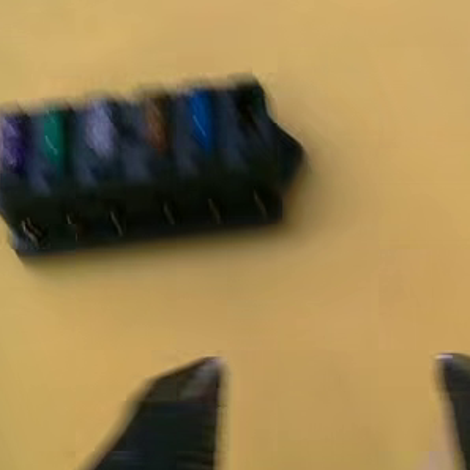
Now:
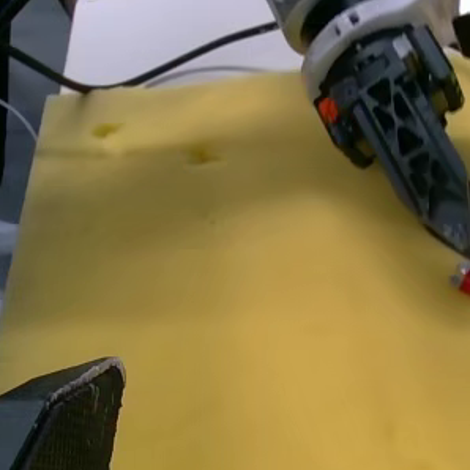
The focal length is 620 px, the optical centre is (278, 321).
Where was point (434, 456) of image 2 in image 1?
[124, 44]
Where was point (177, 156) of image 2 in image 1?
out of view
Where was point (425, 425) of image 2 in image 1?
[114, 24]
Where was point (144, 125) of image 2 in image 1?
out of view
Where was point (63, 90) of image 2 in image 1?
out of view
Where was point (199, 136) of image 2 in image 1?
out of view
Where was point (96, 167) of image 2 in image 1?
out of view
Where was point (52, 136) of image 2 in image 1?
out of view
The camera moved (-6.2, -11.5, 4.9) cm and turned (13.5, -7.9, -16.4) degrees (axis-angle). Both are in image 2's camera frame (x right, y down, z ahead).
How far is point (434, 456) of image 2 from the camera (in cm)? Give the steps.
Same point in image 1: (124, 44)
Lens distortion: small
Without the rotation = (124, 44) rotated by (-13.5, 7.9, 16.4) degrees = (276, 190)
Parallax in y = 190 - 456 = -266 px
Pixels from centre = 190 - 321 = -131 px
Depth = (focal length × move down - pixels from centre × move ahead) / parallax = (620 × (-11.5) - (-131) × 4.9) / (-266) = (-7130 - (-641.9)) / (-266) = -6488.1 / (-266) = 24.4 cm
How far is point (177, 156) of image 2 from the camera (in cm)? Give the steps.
Same point in image 1: out of view, so can't triangulate
Depth ≈ 35.1 cm
